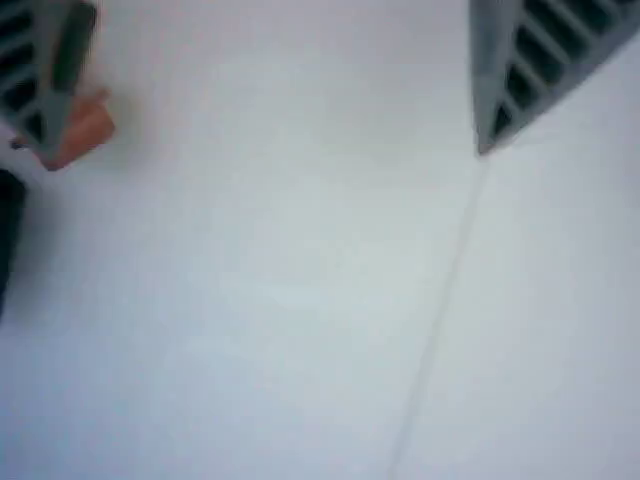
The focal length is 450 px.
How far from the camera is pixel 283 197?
244mm

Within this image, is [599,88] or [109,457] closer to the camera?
[109,457]

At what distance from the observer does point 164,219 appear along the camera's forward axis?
23.4cm

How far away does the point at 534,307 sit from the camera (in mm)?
208

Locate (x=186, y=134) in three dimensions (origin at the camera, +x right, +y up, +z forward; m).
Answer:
(-0.076, 0.060, 0.257)

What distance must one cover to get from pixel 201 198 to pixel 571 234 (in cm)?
19.1

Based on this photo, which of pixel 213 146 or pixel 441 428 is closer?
pixel 441 428

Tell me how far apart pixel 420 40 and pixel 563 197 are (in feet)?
0.44

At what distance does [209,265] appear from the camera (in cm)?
22.1

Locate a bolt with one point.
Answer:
[83, 131]

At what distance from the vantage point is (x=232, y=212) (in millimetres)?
238

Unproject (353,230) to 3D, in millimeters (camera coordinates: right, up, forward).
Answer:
(17, 5, 233)

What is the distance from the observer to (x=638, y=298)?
20.9cm

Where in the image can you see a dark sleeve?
(8,235)

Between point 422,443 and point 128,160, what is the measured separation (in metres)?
0.20

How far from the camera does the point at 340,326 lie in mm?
205

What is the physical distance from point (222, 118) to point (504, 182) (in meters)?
0.16

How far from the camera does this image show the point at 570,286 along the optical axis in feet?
0.70
